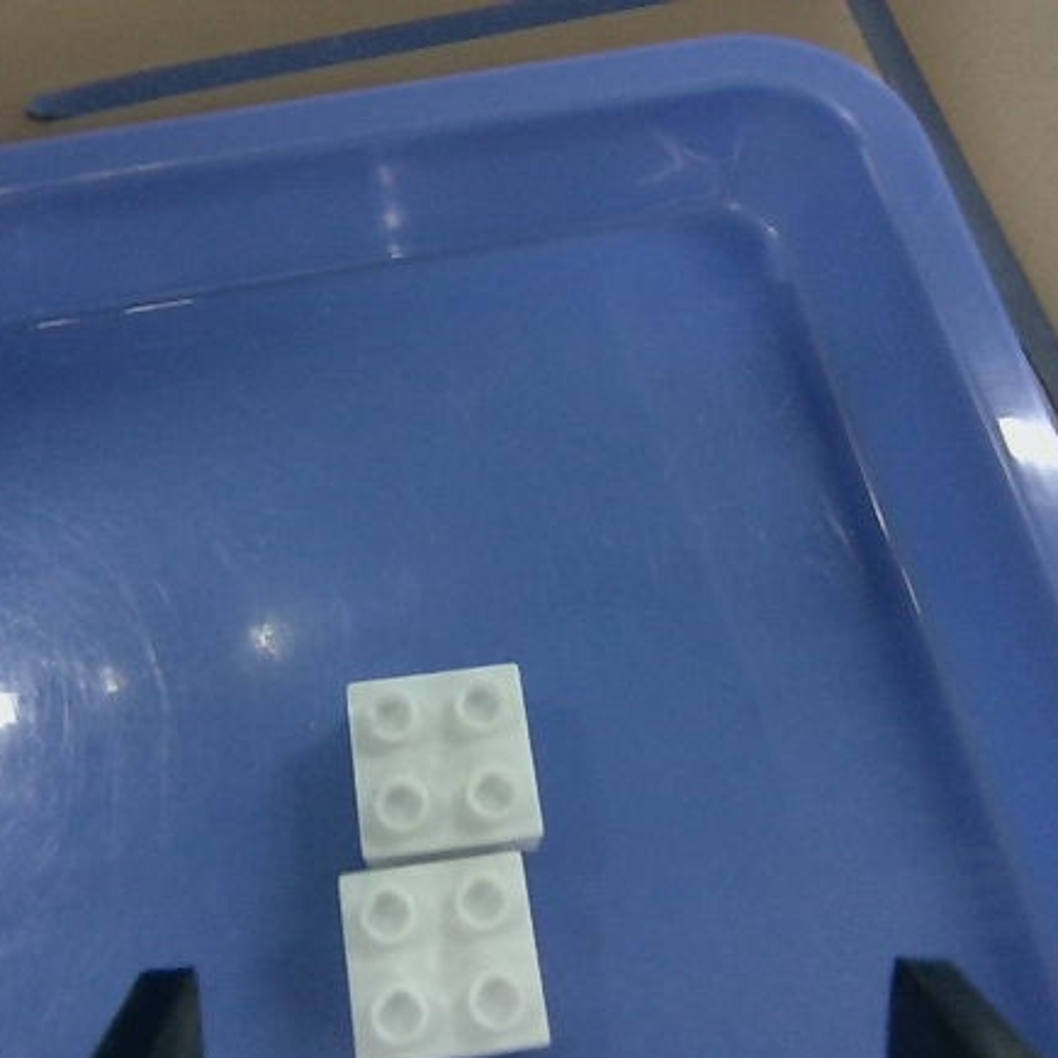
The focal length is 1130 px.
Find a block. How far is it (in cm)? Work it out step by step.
Pixel: (436, 935)
Endpoints: (349, 973), (535, 949)
Apparent size = √((535 - 349)² + (973 - 949)²) = 188 px
Actual size ≈ 3.1 cm
Depth = focal length · actual size / apparent size = 1130 · 3.1 / 188 = 18.6 cm
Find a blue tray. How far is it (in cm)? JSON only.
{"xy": [604, 370], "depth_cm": 25.4}
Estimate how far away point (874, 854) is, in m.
0.215
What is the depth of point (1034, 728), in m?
0.206
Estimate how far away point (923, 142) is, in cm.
23.9
